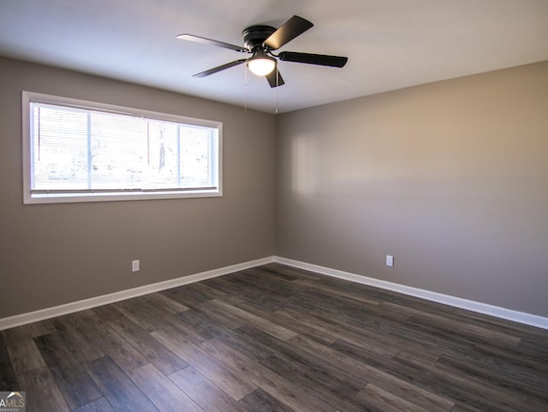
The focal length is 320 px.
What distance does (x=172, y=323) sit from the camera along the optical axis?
2.97 meters

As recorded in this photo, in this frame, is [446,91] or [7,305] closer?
[7,305]

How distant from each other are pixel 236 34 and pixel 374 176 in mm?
2458

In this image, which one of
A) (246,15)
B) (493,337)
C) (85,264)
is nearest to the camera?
(246,15)

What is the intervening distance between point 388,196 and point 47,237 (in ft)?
12.2

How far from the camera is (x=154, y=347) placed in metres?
2.54

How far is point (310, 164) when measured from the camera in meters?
4.69

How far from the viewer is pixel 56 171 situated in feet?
10.1

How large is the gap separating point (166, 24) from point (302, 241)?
3.44 metres

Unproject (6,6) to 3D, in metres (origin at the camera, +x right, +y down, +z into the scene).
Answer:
(-1.66, -1.24, 1.96)

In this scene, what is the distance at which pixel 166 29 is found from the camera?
2.27m

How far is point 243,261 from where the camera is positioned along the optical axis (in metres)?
4.81

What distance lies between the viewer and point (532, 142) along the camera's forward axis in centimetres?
293

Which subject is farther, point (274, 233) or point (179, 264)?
point (274, 233)

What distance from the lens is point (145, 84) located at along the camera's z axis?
3.56 metres

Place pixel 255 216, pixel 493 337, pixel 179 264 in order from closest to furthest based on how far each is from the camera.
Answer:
pixel 493 337
pixel 179 264
pixel 255 216

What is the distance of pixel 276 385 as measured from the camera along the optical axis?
6.84ft

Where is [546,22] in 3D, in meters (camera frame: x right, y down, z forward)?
(1.86, -1.25, 2.17)

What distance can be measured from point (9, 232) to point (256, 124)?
129 inches

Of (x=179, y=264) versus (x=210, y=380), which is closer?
(x=210, y=380)

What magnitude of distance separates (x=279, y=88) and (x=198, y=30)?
1.53 meters

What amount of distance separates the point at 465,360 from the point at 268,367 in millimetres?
1498

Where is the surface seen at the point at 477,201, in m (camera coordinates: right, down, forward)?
(2.08, -0.05, 3.25)
